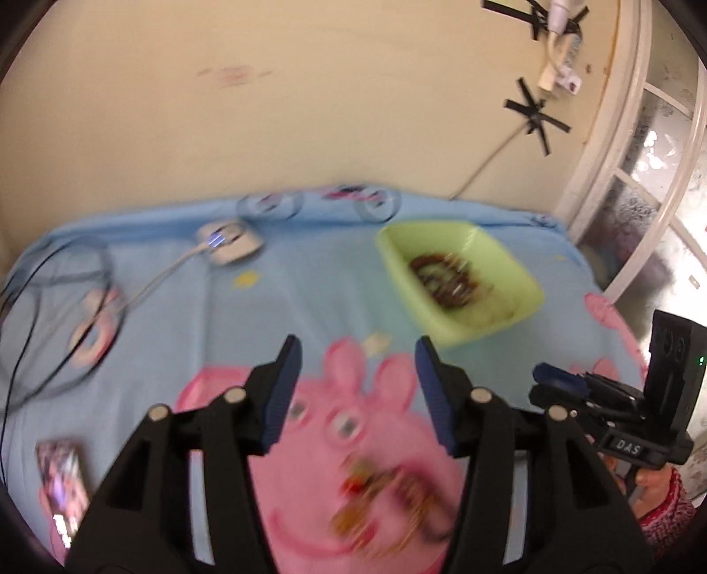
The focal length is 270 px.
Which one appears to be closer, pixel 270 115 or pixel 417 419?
pixel 417 419

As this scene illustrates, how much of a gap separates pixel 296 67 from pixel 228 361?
342 mm

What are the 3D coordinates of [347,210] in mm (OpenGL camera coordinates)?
(-13, 101, -385)

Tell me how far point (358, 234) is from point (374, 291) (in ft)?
0.351

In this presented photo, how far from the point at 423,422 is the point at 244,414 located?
19.1 centimetres

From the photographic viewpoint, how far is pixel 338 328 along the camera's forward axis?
0.272 metres

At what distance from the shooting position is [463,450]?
6.2 centimetres

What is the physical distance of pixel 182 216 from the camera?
315 mm

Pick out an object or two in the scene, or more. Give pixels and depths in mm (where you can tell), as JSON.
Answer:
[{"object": "lime-green plastic tub", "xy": [486, 327], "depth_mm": 234}, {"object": "white charger box", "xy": [230, 243], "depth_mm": 317}, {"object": "phone", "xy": [62, 481]}]

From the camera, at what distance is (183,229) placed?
32.2 cm

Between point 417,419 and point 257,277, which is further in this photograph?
point 257,277

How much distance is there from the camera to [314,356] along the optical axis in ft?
0.804

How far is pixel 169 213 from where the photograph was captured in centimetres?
31.0

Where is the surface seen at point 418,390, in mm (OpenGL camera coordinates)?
(57, -103, -236)

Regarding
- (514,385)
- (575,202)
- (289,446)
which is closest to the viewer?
(289,446)

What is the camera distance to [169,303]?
249 millimetres

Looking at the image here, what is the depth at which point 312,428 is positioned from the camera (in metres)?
0.196

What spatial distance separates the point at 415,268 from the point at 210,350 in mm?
254
